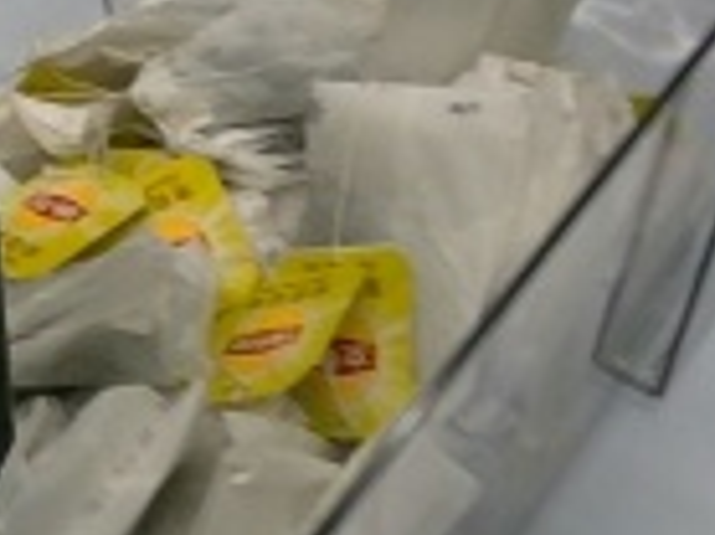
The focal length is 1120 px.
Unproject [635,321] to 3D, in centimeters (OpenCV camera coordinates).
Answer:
(5.0, 1.0, 20.6)

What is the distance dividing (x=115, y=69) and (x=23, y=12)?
0.04 m

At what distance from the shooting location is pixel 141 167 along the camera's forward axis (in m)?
0.21

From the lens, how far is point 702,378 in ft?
0.81

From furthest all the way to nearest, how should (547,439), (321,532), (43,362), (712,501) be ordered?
(712,501), (547,439), (43,362), (321,532)

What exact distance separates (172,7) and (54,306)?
83 mm

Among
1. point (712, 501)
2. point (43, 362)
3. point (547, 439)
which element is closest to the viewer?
point (43, 362)

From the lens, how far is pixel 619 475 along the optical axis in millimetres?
231

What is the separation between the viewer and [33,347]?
6.84 inches

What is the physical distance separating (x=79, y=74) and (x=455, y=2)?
7.8 centimetres

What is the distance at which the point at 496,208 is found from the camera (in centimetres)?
18.6

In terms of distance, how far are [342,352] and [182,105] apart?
59 mm

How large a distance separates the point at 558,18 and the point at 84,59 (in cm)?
9.3

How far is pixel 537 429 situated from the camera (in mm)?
199

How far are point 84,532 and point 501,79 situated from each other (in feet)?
0.35

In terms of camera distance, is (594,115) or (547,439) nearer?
(594,115)

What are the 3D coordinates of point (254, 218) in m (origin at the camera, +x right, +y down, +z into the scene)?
(-0.019, -0.009, 0.209)

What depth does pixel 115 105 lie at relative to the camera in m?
0.22

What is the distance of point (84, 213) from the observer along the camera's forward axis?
0.20 meters

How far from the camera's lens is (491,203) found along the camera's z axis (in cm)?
18.6

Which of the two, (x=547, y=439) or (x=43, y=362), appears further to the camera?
(x=547, y=439)

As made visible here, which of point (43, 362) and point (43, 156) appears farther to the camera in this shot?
point (43, 156)

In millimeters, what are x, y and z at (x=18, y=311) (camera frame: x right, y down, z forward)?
(-53, 7, 173)
